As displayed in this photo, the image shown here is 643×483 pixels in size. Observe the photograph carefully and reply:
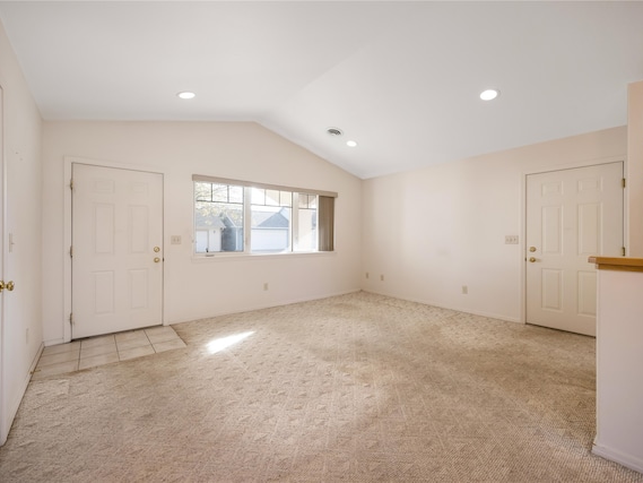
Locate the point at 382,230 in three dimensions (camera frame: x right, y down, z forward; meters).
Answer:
(1.18, -0.22, 5.86)

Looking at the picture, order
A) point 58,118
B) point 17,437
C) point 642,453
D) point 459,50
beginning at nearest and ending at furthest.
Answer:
point 642,453, point 17,437, point 459,50, point 58,118

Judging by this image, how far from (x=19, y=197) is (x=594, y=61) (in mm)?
4692

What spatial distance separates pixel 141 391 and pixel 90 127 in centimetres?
292

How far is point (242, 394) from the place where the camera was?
228 cm

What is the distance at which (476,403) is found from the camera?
213cm

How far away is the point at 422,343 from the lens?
333 cm

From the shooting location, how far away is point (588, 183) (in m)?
3.54

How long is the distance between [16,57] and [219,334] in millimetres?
2937

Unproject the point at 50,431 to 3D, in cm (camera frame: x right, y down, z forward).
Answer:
(-163, 114, 185)

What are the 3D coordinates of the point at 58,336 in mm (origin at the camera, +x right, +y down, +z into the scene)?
(-2808, 1013, 3294)

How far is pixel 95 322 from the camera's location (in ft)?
11.5

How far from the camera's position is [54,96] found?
8.99 feet

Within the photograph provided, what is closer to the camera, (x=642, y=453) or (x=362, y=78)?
(x=642, y=453)

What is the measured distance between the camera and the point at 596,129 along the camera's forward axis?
344cm

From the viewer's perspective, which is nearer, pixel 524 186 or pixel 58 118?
pixel 58 118

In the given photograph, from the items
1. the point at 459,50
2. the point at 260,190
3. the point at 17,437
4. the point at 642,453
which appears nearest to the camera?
the point at 642,453

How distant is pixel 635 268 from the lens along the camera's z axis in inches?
60.4

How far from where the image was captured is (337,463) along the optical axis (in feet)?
5.20

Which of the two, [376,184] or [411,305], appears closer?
[411,305]

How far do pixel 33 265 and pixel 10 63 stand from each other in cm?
166

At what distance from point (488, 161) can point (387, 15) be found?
9.31ft

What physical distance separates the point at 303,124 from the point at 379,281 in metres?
3.20
